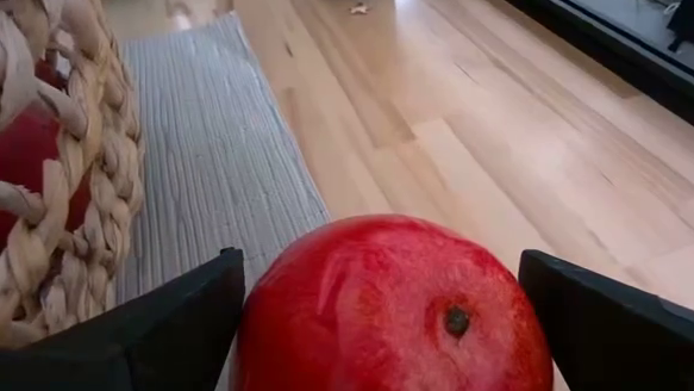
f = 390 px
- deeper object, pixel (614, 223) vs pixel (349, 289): Pixel (614, 223).
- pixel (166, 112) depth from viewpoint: 26.0cm.
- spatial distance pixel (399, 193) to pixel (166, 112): 16.9cm.
